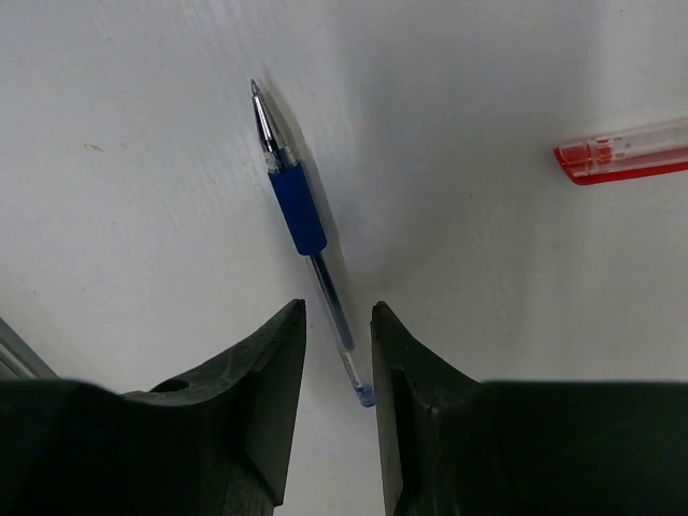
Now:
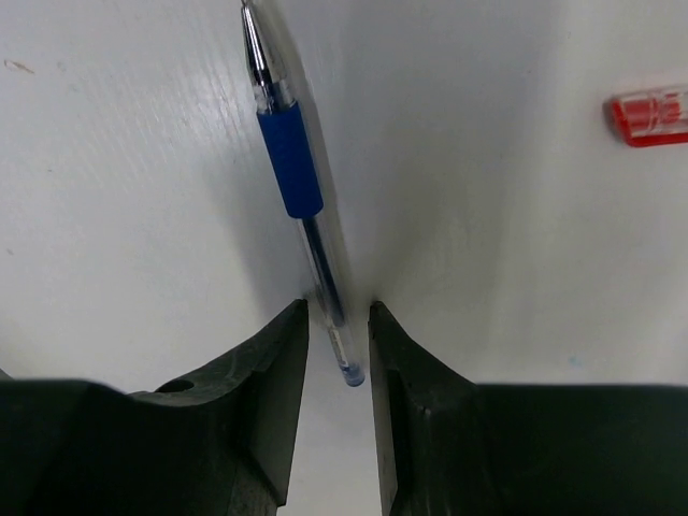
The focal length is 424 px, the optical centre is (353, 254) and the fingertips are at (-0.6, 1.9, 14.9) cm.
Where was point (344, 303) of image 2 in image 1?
[352, 326]
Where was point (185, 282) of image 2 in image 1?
[218, 310]
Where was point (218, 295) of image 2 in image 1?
[246, 321]
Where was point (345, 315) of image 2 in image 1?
[354, 337]
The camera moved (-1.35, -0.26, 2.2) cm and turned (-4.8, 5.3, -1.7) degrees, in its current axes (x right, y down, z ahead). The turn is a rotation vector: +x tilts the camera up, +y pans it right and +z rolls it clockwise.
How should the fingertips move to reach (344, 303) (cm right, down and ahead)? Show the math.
In image 1: (352, 326)
Lens distortion: small
Without the rotation = (352, 326) rotated by (4.8, -5.3, 1.7) degrees = (311, 289)
Disparity in x = 311 − 344 = -33 px
Pixels from centre = 311 − 353 = -42 px
Depth = (focal length × move right − pixels from centre × move ahead) / disparity = (424 × (-1.35) − (-42) × 2.2) / (-33) = (-572.4 − (-92.4)) / (-33) = -480 / (-33) = 14.5 cm
Right of the camera = (x − centre x) × depth / focal length = (344 − 353) × 14.5 / 424 = -0.3 cm
Down from the camera = (y − centre y) × depth / focal length = (303 − 254) × 14.5 / 424 = 1.7 cm
Offset = (right, down, depth) − fingertips = (-0.3, 1.7, 14.5) − (-0.6, 1.9, 14.9) = (0.3, -0.2, -0.4) cm
Between the fingers? yes
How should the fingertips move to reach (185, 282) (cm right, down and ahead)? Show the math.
In image 1: (218, 310)
Lens distortion: small
Without the rotation = (218, 310) rotated by (4.8, -5.3, 1.7) degrees = (173, 271)
Disparity in x = 173 − 185 = -12 px
Pixels from centre = 173 − 353 = -180 px
Depth = (focal length × move right − pixels from centre × move ahead) / disparity = (424 × (-1.35) − (-180) × 2.2) / (-12) = (-572.4 − (-396)) / (-12) = -176.4 / (-12) = 14.7 cm
Right of the camera = (x − centre x) × depth / focal length = (185 − 353) × 14.7 / 424 = -5.8 cm
Down from the camera = (y − centre y) × depth / focal length = (282 − 254) × 14.7 / 424 = 1.0 cm
Offset = (right, down, depth) − fingertips = (-5.8, 1.0, 14.7) − (-0.6, 1.9, 14.9) = (-5.2, -0.9, -0.2) cm
Between the fingers? no
